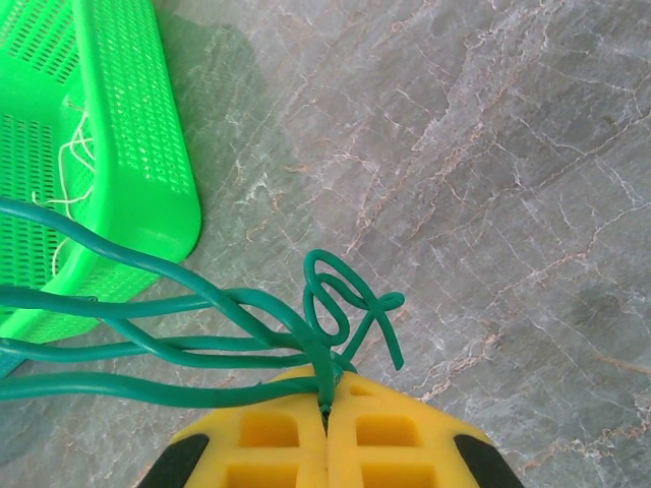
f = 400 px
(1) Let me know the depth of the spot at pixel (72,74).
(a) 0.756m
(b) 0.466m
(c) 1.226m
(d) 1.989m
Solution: (b) 0.466m
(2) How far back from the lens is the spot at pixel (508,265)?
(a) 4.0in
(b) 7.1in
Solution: (b) 7.1in
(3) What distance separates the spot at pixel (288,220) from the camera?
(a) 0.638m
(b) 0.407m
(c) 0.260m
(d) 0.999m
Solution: (c) 0.260m
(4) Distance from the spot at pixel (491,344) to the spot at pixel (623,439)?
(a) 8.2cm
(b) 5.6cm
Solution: (b) 5.6cm
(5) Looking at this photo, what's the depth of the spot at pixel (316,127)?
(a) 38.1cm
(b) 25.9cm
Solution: (b) 25.9cm
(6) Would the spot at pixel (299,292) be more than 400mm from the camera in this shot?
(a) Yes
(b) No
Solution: (b) No
